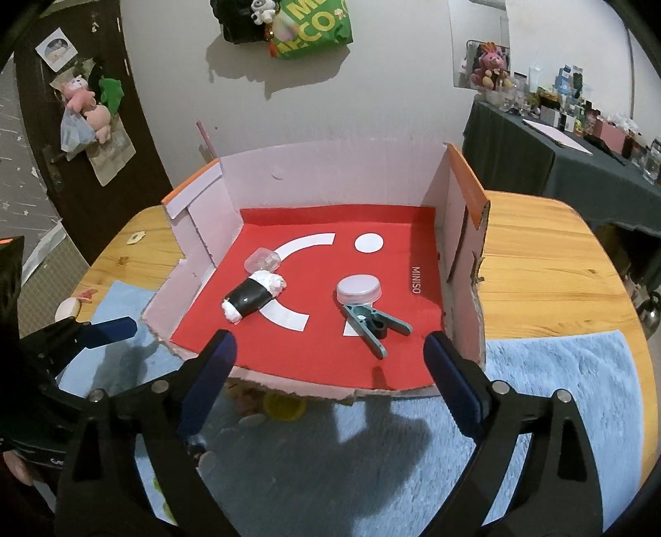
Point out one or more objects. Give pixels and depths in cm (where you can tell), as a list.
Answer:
- green clip [394, 322]: 18.9 cm
- white lid [359, 289]: 21.2 cm
- clear small container [262, 260]
- round wooden table [545, 256]: 23.1 cm
- dark cluttered table [518, 144]: 54.4 cm
- red-floored cardboard box [465, 193]: 16.9 cm

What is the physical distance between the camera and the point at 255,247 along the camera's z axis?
1.028 feet

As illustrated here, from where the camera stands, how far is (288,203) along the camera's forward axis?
31.7 centimetres

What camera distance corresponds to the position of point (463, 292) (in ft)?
0.581

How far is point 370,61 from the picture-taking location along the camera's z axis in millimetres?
834

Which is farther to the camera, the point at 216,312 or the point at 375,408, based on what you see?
the point at 216,312

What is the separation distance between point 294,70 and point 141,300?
44.72 inches

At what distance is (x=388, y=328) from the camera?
20.0cm

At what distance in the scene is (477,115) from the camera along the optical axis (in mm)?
825

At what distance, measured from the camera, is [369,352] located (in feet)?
0.613

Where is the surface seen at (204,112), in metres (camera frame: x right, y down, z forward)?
(-0.683, -0.830, 1.102)

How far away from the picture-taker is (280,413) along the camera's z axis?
0.159 metres

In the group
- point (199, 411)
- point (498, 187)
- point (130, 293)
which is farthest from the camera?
point (498, 187)

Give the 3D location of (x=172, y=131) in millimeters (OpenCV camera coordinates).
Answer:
(-963, -812, 1193)

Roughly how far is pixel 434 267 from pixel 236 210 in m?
0.265

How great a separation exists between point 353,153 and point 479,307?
198 mm

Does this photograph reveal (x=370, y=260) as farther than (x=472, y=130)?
No

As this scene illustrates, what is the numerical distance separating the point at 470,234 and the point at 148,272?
42.0cm
